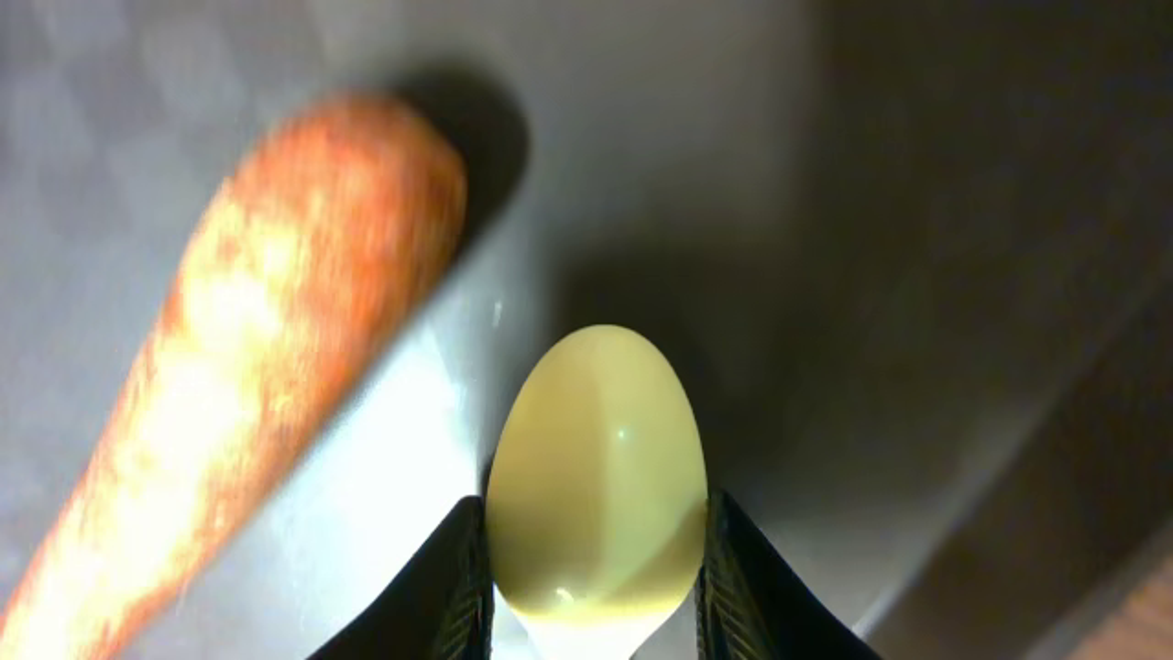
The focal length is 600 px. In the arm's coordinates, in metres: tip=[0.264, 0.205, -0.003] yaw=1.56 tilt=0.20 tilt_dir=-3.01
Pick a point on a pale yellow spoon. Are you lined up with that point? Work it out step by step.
Pale yellow spoon: pixel (596, 479)
Going straight down, the gripper lands at: (579, 545)
Error right in the image ≈ 0.003 m
Error up in the image ≈ 0.014 m
Image right, in the arm's axes = (cos(yaw), sin(yaw)) = (cos(1.56), sin(1.56)) = (0.011, 1.000)
Image up, in the arm's axes = (-sin(yaw), cos(yaw)) = (-1.000, 0.011)
Move = error right × image right + error up × image up = 0.003 × (0.011, 1.000) + 0.014 × (-1.000, 0.011) = (-0.014, 0.003) m
New position = tip + move = (0.264, 0.205) + (-0.014, 0.003) = (0.250, 0.208) m
Distance to move = √((-0.014)² + 0.003²) = 0.014 m
Lined up (within 0.02 m)? 0.014 < 0.02, so yes
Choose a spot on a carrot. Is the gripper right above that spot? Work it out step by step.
Carrot: pixel (327, 231)
Going straight down, the gripper lands at: (579, 545)
Error right in the image ≈ -0.027 m
Error up in the image ≈ 0.051 m
Image right, in the arm's axes = (cos(yaw), sin(yaw)) = (cos(1.56), sin(1.56)) = (0.011, 1.000)
Image up, in the arm's axes = (-sin(yaw), cos(yaw)) = (-1.000, 0.011)
Move = error right × image right + error up × image up = -0.027 × (0.011, 1.000) + 0.051 × (-1.000, 0.011) = (-0.051, -0.026) m
New position = tip + move = (0.264, 0.205) + (-0.051, -0.026) = (0.213, 0.179) m
Distance to move = √((-0.051)² + (-0.026)²) = 0.057 m
Lined up (within 0.02 m)? 0.057 ≥ 0.02, so no
